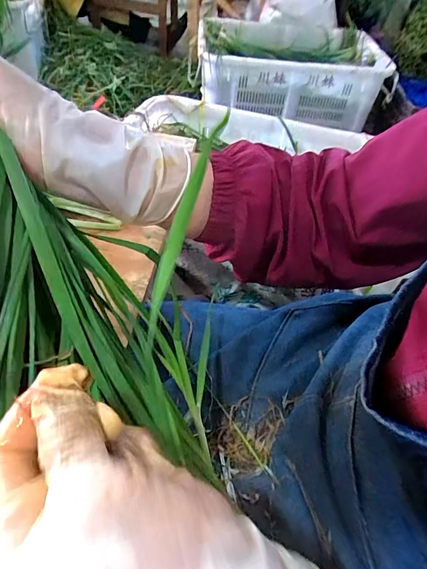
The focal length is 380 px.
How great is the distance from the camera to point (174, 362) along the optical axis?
32.8 centimetres

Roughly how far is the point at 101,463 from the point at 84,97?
64.78 inches

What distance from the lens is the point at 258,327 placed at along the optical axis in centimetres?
42.7

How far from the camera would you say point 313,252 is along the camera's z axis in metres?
0.309

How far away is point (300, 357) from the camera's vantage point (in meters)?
0.416

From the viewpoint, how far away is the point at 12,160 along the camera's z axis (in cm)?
23.0

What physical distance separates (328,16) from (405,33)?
28.3 centimetres

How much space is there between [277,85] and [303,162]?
1086 millimetres

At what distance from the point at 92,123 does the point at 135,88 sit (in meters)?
1.487

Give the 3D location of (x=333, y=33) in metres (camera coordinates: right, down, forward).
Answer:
(0.426, -0.893, 1.356)

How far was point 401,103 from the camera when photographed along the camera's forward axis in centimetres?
135.0

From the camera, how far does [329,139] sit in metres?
0.952

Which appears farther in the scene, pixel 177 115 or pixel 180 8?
pixel 180 8

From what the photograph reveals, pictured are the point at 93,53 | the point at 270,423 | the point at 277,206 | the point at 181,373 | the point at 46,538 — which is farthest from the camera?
the point at 93,53

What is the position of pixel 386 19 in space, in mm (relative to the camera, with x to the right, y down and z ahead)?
(641, -984, 1418)

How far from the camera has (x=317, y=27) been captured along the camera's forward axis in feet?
4.581

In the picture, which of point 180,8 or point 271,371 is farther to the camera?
point 180,8

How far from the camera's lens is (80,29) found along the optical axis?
155.1 cm

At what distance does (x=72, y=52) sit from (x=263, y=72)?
0.834 meters

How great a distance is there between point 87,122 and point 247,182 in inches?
4.64

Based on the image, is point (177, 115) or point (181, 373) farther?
point (177, 115)

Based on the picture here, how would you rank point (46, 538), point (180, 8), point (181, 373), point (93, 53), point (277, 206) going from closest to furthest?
point (46, 538)
point (277, 206)
point (181, 373)
point (93, 53)
point (180, 8)

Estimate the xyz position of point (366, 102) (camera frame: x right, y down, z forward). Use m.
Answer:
(0.511, -0.607, 1.275)
